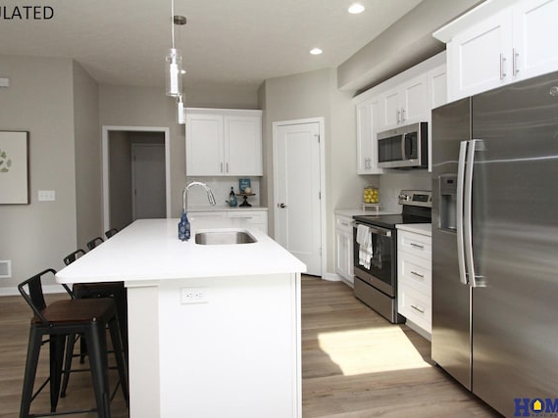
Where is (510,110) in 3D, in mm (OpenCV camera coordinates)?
(1101, -472, 1849)

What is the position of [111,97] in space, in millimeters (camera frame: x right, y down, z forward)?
(-2437, -1624, 5492)

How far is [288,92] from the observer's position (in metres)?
5.24

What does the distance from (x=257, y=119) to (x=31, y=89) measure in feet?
9.43

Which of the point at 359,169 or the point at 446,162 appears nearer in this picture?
the point at 446,162

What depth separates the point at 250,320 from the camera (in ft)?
5.66

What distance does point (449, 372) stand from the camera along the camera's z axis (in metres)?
2.38

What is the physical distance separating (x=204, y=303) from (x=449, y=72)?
2.24 m

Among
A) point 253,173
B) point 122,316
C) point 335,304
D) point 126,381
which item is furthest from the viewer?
point 253,173

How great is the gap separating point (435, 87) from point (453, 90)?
625 millimetres

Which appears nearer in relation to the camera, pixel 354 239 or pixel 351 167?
pixel 354 239

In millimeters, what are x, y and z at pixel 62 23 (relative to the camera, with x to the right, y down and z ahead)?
(-1984, -1695, 3448)

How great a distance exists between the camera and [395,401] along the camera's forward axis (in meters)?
2.19

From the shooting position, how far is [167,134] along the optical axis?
18.8 feet

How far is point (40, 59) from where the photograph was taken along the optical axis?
14.2 feet

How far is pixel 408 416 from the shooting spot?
6.71ft

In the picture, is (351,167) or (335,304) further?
(351,167)

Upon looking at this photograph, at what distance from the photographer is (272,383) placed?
5.73 ft

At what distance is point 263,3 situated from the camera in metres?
3.14

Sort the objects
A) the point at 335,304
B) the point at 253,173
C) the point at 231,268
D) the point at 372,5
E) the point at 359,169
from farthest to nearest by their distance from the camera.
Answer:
the point at 253,173 > the point at 359,169 > the point at 335,304 > the point at 372,5 > the point at 231,268

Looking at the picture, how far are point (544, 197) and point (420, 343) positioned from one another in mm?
1728

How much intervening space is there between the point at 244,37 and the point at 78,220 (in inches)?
114

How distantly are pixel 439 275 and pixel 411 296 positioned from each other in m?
0.73
